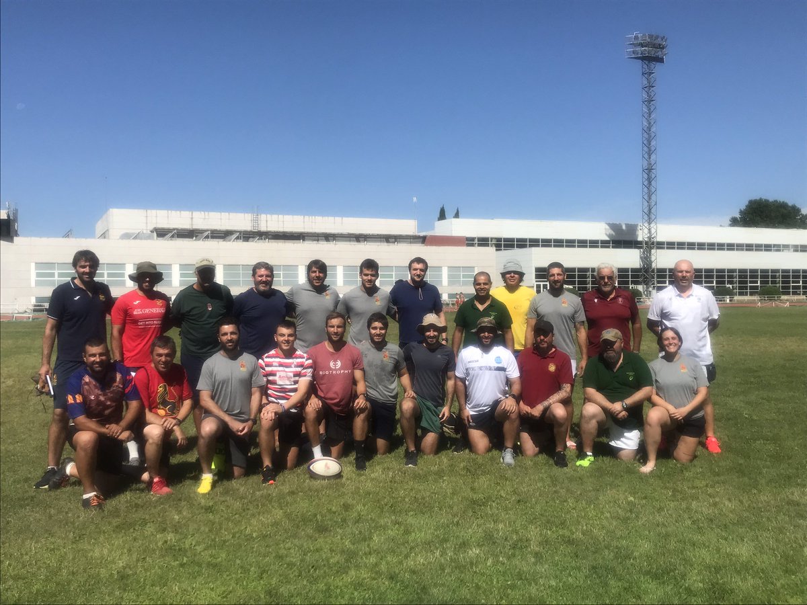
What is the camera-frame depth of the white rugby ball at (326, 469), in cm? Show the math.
Edge pixels: (307, 468), (342, 468)
Real size across the line of sight: about 35.0 cm
Size in pixels = 342 - 307 = 35 px
Focal length: about 650 px
Distance from the camera = focal length * real size / size in pixels = 650 * 35.0 / 35 = 650.0 cm
